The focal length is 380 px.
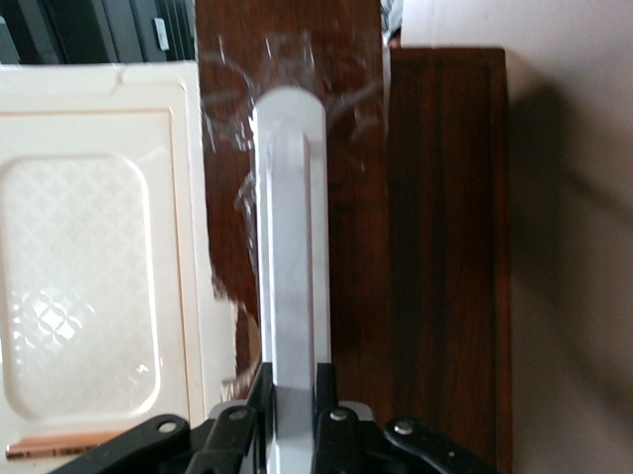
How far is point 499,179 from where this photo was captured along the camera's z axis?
0.285 meters

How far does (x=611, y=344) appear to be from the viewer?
195 mm

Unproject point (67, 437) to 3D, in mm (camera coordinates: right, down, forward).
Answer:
(-199, 155, 302)

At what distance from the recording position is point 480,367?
0.293 meters

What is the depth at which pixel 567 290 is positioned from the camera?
8.89 inches

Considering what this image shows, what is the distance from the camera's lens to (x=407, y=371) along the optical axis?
292 millimetres

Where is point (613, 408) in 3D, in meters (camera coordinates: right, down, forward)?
(0.151, 0.085, 0.196)

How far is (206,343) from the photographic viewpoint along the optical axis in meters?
0.297

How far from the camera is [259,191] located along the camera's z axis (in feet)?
0.479

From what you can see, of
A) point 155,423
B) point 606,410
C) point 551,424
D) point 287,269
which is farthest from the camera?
point 551,424

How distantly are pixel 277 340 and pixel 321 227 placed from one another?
47mm

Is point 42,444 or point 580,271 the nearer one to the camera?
point 580,271

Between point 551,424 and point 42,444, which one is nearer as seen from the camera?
point 551,424

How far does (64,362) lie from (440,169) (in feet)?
1.063

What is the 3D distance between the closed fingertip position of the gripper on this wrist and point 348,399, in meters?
0.037

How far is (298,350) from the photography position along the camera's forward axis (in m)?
0.142

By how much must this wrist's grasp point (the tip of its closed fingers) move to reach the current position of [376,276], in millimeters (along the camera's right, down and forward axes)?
(38, -36, 14)

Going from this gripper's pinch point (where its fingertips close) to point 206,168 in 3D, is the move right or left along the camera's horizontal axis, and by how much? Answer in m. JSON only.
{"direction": "left", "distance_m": 0.038}

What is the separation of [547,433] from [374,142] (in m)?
0.227

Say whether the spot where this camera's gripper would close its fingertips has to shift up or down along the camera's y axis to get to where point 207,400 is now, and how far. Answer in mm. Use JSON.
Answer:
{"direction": "down", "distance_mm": 73}

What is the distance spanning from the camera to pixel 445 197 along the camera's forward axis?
28.6cm

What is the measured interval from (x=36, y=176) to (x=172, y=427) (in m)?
0.261

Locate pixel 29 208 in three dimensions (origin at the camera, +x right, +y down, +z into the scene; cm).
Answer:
(-21.5, -2.5, 28.2)

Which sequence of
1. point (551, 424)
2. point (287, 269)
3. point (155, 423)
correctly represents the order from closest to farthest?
point (155, 423)
point (287, 269)
point (551, 424)

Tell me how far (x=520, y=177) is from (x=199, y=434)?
259 mm

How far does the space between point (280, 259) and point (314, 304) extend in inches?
0.96

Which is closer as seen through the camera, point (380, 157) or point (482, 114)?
point (380, 157)
